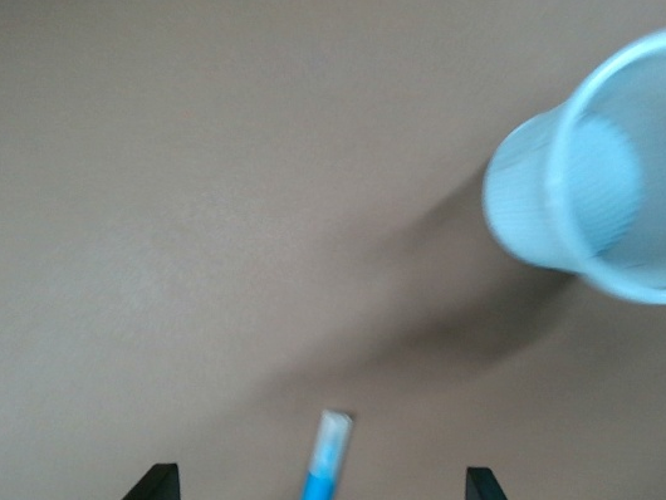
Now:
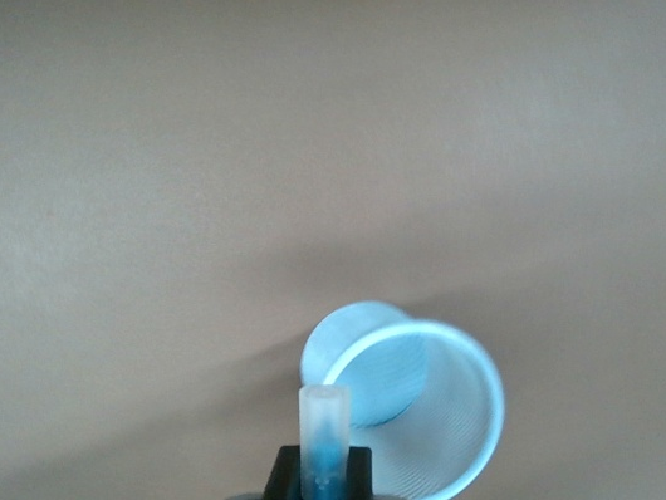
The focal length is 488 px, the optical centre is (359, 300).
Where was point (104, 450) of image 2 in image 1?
[302, 352]
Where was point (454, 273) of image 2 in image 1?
hidden
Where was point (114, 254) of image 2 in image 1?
[256, 137]
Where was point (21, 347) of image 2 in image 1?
[195, 262]
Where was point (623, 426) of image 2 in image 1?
out of view
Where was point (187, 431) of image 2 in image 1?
[381, 313]
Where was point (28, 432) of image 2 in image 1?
[225, 350]
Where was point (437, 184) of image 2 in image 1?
out of view
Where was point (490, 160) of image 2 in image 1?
out of view
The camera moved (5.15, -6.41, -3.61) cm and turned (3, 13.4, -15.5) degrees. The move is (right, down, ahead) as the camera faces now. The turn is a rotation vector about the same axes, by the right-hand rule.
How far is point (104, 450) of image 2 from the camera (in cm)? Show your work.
Same point in image 1: (302, 352)
Lens distortion: small
Without the rotation = (302, 352) rotated by (-3, -13.4, 15.5) degrees = (165, 347)
Disparity in y = 347 − 450 = -103 px
Pixels from centre = 347 − 300 = 47 px
Depth = (focal length × move down − pixels from centre × move ahead) ÷ disparity = (488 × (-6.41) − 47 × (-3.61)) ÷ (-103) = (-3128.08 − (-169.67)) ÷ (-103) = -2958.41 ÷ (-103) = 28.7 cm
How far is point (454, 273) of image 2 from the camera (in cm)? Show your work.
Same point in image 1: hidden, so can't triangulate
Depth by eye ≈ 31.8 cm
